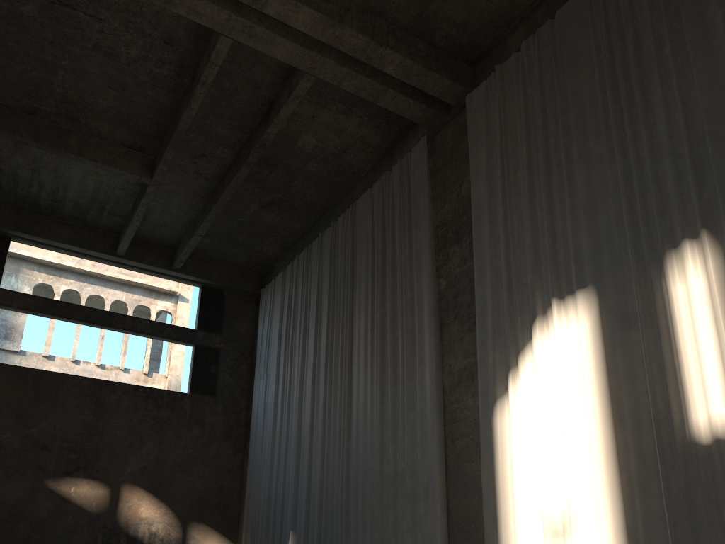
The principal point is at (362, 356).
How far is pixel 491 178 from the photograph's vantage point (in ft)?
30.5

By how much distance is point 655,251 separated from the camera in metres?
6.62

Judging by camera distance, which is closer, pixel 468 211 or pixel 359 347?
pixel 468 211

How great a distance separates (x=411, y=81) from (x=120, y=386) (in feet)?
32.7

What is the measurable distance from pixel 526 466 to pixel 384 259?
543cm

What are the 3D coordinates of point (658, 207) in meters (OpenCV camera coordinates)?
(3.15, -1.58, 6.64)

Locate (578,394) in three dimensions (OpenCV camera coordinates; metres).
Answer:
(2.47, 0.44, 7.13)

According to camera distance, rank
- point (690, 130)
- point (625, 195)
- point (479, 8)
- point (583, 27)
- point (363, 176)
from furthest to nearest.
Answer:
1. point (363, 176)
2. point (479, 8)
3. point (583, 27)
4. point (625, 195)
5. point (690, 130)

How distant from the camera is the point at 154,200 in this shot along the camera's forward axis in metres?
14.5

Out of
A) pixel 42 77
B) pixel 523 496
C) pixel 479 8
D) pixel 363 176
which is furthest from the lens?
pixel 363 176

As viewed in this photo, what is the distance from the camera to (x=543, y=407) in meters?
7.49

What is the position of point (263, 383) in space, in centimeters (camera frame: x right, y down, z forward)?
(-253, 70, 1580)

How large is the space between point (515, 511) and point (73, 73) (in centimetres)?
1023

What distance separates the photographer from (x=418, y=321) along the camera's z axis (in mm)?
10224

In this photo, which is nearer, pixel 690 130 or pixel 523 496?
pixel 690 130

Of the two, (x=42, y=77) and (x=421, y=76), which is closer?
(x=421, y=76)

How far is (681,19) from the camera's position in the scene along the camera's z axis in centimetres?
695

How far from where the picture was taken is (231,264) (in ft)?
57.0

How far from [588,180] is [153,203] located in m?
10.5

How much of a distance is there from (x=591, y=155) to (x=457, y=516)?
506cm

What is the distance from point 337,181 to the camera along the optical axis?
538 inches

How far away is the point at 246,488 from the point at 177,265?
6.07 m

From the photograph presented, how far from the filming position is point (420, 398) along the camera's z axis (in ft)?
31.9
